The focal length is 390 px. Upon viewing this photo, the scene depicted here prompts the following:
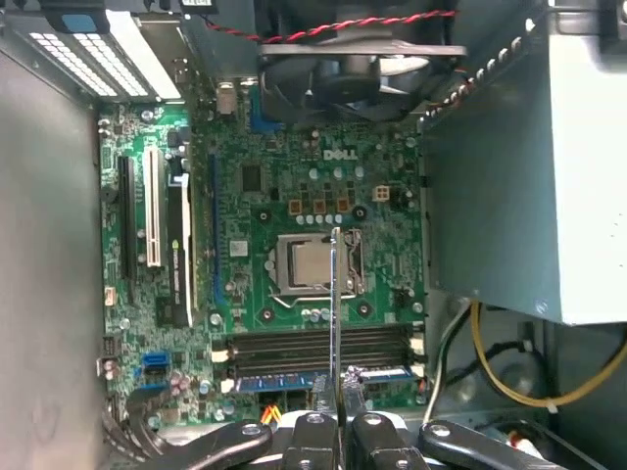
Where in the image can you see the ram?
(334, 293)

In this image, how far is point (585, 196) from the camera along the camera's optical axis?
0.17 m

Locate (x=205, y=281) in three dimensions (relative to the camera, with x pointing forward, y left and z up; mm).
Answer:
(244, 67, -26)

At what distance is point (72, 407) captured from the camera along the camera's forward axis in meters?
0.24

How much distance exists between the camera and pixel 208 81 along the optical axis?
0.854 ft

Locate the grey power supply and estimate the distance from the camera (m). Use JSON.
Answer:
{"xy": [520, 166], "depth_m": 0.195}

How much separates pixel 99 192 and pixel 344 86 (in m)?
0.20

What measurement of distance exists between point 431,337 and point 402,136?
16.5 cm

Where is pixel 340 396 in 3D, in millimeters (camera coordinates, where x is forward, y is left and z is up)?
(141, -10, -57)

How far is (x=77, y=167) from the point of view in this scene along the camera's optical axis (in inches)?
10.36

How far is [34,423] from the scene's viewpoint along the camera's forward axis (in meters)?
0.21

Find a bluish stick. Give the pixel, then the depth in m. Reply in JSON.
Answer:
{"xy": [279, 383], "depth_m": 0.274}

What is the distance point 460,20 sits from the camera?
181mm

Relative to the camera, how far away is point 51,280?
0.748 ft

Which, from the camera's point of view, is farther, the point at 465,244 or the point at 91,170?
the point at 91,170

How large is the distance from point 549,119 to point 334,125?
16.3 centimetres

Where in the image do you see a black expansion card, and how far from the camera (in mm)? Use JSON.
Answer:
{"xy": [177, 260], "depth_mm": 223}

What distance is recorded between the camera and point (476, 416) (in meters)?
0.32

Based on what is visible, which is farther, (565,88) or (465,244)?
(465,244)

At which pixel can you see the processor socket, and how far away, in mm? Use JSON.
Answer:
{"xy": [312, 264], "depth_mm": 295}

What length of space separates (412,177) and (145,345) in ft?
0.79

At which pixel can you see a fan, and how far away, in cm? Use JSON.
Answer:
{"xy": [343, 68], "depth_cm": 18.9}

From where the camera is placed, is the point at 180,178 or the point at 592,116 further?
the point at 180,178
